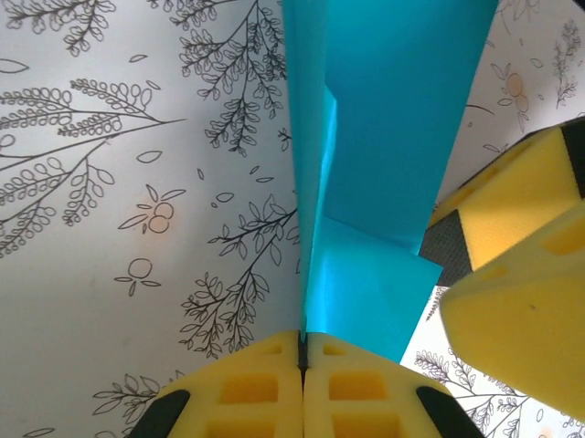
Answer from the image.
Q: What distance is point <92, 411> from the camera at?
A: From the viewpoint of this photo, point <92, 411> is 89 mm away.
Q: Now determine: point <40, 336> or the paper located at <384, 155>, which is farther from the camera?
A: Of the pair point <40, 336> and the paper located at <384, 155>, the one farther out is the paper located at <384, 155>.
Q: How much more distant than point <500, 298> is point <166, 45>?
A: The camera's distance to point <166, 45> is greater than its distance to point <500, 298> by 38 mm.
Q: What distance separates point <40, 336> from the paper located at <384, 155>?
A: Taking depth into account, point <40, 336> and the paper located at <384, 155> are 111 mm apart.
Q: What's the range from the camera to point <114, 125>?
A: Seen from the camera, point <114, 125> lies at a depth of 94 mm.
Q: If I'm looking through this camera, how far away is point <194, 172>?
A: Point <194, 172> sits 103 mm from the camera.
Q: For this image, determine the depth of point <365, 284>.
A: The camera is separated from point <365, 284> by 115 mm.
